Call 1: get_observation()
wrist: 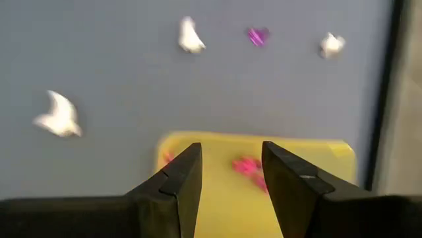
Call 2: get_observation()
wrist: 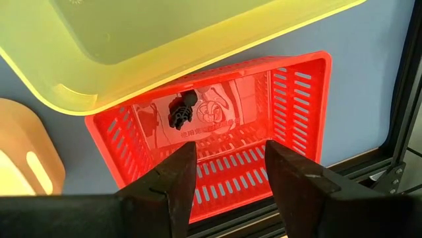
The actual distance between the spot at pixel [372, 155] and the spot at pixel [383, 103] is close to 7 cm.
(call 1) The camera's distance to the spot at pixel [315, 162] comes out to 24 cm.
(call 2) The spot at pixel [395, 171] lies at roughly 28 cm from the camera.
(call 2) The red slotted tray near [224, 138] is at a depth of 21 cm.
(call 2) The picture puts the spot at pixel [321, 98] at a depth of 15 cm.
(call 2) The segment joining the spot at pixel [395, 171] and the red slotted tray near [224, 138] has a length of 25 cm.
